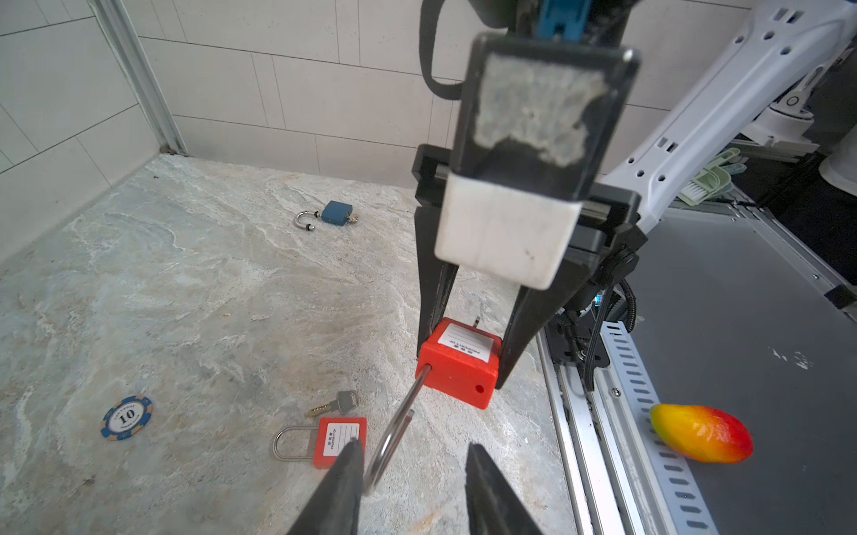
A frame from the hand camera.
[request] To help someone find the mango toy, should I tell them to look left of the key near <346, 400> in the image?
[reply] No.
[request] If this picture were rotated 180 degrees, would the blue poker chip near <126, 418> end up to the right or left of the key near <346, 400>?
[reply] Right.
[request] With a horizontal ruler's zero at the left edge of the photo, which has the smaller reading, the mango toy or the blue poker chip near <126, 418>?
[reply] The blue poker chip.
